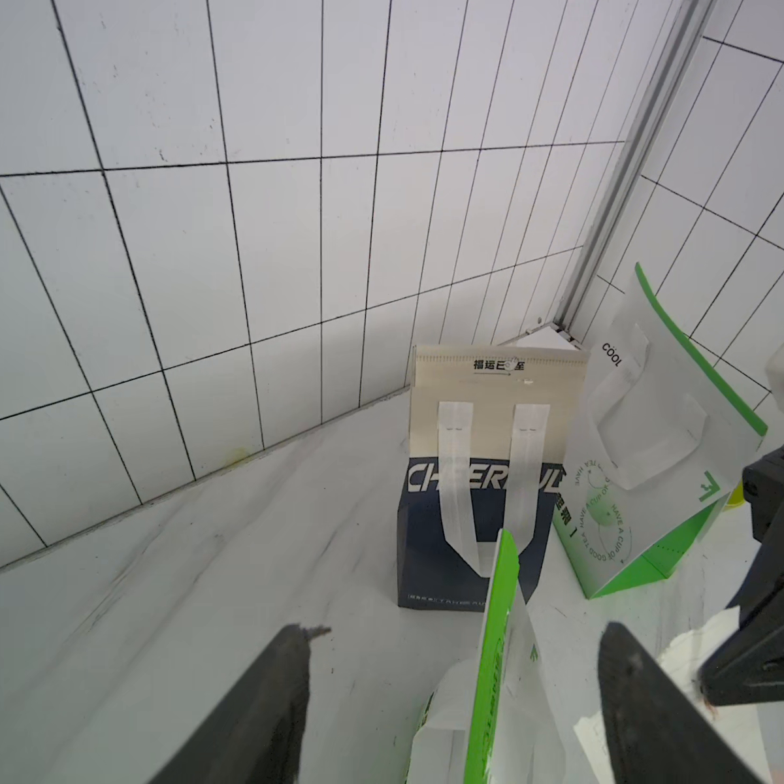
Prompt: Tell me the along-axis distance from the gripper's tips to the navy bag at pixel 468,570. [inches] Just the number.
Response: 8.1

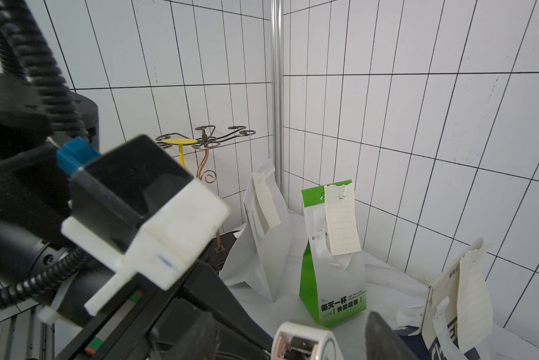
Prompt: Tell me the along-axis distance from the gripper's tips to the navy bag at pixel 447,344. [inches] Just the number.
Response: 4.9

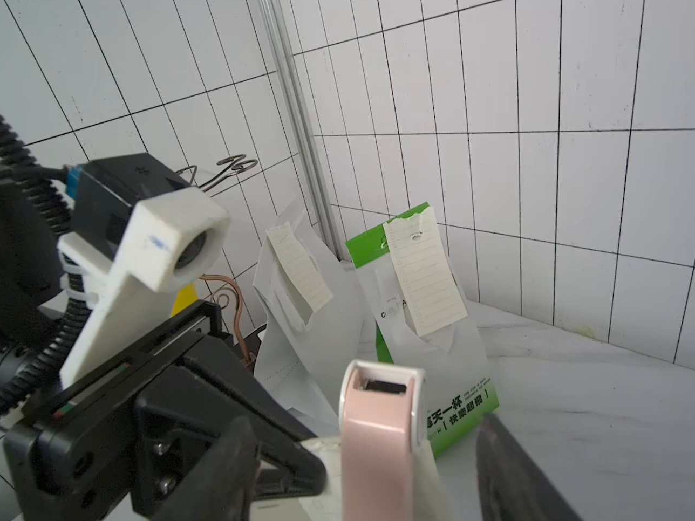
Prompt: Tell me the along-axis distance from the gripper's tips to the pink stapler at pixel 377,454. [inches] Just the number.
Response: 0.5

